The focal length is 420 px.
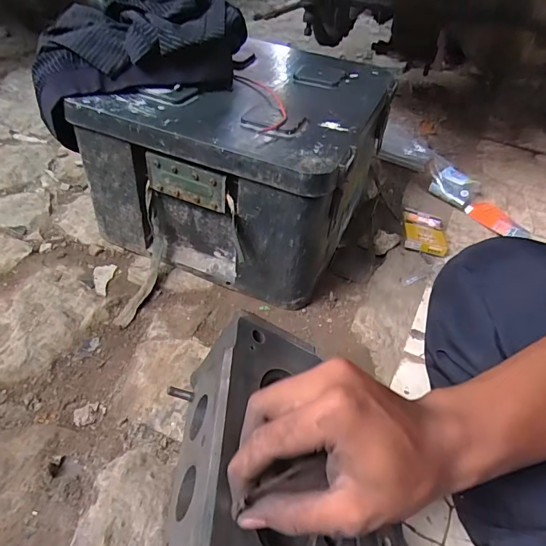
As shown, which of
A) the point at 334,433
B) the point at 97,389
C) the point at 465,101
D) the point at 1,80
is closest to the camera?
the point at 334,433

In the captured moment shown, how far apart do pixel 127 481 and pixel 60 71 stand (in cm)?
46.8

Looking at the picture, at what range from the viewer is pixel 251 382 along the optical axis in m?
0.31

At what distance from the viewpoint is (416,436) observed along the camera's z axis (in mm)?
237

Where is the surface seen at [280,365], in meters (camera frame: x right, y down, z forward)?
(0.007, 0.076, 0.341)

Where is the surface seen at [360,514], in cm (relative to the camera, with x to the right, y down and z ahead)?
(4.6, 12.8, 22.2)

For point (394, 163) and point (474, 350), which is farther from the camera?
point (394, 163)

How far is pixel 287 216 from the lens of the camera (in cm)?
49.0

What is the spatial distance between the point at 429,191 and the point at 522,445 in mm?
690

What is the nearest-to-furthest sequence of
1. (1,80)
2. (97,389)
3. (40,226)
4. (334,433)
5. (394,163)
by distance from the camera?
(334,433) → (97,389) → (40,226) → (394,163) → (1,80)

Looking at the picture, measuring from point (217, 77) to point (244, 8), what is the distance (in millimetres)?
1815

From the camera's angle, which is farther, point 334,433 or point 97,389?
point 97,389

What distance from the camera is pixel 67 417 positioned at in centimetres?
45.0

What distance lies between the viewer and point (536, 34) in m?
0.78

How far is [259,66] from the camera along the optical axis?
2.131 feet

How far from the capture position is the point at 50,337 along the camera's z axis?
51.2 cm

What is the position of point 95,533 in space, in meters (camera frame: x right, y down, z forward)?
(-0.147, 0.216, 0.346)

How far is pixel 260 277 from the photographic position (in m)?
0.57

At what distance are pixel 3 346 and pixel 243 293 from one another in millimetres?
308

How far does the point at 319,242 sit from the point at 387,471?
349 millimetres

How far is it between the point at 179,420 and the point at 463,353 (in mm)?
283

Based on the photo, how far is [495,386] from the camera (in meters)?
0.27

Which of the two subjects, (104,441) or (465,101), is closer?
(104,441)
